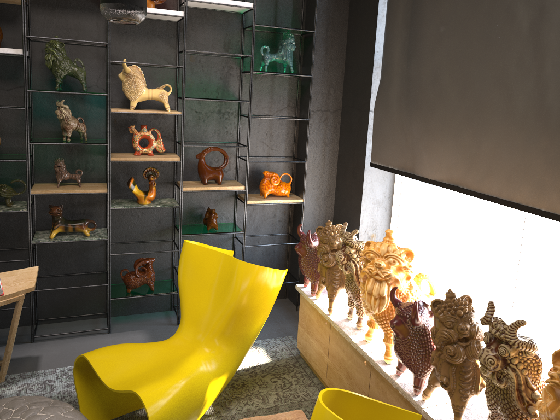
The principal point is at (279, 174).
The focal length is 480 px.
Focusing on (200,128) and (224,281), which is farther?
(200,128)

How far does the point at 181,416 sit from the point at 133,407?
1.80 feet

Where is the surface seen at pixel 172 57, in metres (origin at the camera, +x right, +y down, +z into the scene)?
(-0.80, -0.88, 3.62)

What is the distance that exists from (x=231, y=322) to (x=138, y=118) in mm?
1753

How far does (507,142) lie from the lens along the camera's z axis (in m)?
2.40

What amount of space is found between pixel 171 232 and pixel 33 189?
1.06 m

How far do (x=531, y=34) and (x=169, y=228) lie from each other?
2.80m

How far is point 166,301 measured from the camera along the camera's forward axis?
3928 millimetres

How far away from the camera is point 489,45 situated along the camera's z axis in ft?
8.26

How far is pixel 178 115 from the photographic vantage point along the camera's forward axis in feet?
12.1

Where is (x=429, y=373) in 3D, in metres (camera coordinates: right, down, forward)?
(0.64, 0.85, 2.08)

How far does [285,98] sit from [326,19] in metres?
0.70

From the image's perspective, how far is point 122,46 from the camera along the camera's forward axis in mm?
3480

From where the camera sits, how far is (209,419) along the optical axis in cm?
265

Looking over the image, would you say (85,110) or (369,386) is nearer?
(369,386)

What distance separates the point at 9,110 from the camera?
3.29 meters

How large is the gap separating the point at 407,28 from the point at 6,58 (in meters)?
2.68

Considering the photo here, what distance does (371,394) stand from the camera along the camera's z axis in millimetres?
2462

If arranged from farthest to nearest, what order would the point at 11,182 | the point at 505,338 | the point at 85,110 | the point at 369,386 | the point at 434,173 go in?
the point at 85,110 → the point at 11,182 → the point at 434,173 → the point at 369,386 → the point at 505,338

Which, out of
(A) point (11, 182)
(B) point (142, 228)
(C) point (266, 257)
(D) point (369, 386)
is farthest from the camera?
(C) point (266, 257)

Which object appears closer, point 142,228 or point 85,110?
point 85,110

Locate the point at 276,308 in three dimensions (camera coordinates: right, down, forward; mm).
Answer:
(-30, 1134, 4117)

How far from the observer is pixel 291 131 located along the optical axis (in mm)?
4068
